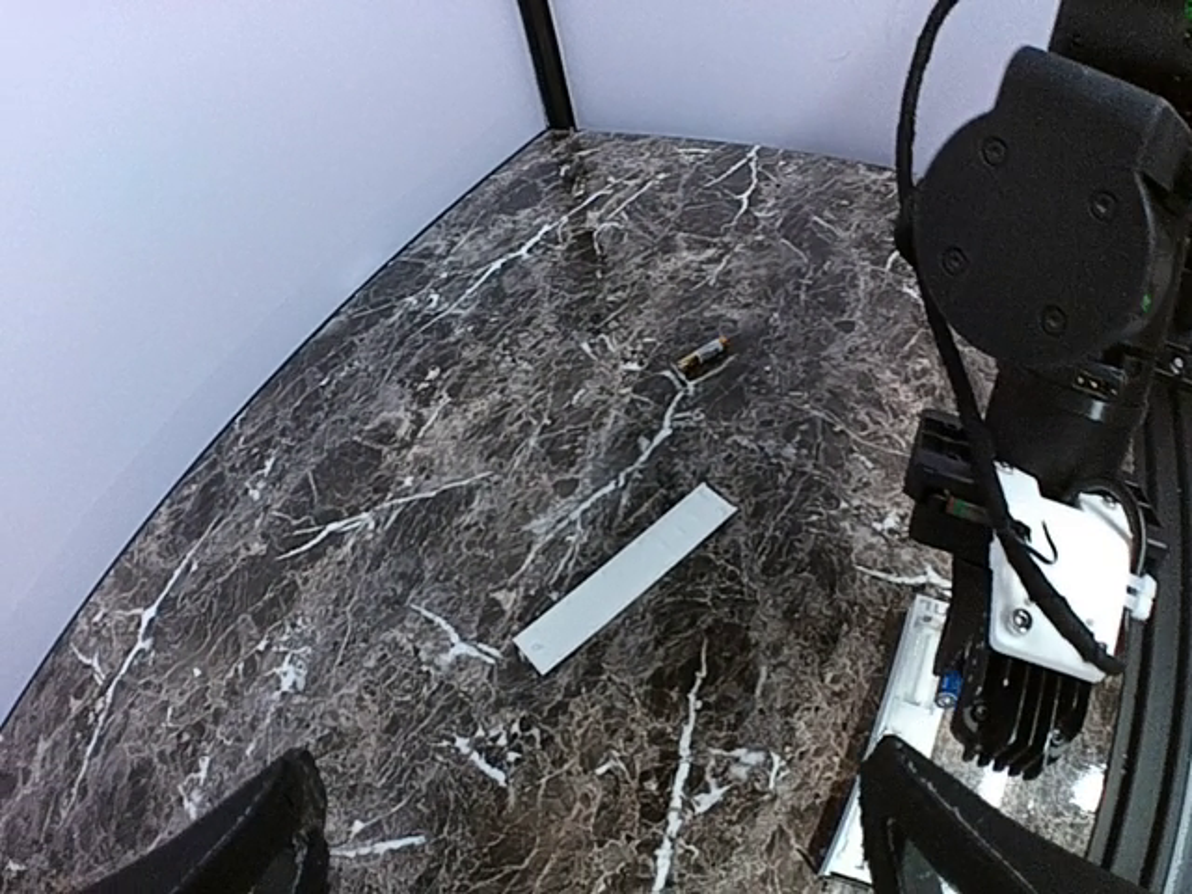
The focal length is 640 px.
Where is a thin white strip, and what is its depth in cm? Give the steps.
Pixel: (660, 548)
Edges: (527, 658), (721, 499)
Apparent size = sqrt((721 - 527)^2 + (658 - 499)^2) = 251 px
Real size: about 14.8 cm
Distance from the camera = focal length * real size / apparent size = 640 * 14.8 / 251 = 37.7 cm
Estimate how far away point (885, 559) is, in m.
0.336
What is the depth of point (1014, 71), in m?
0.098
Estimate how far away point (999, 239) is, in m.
0.113
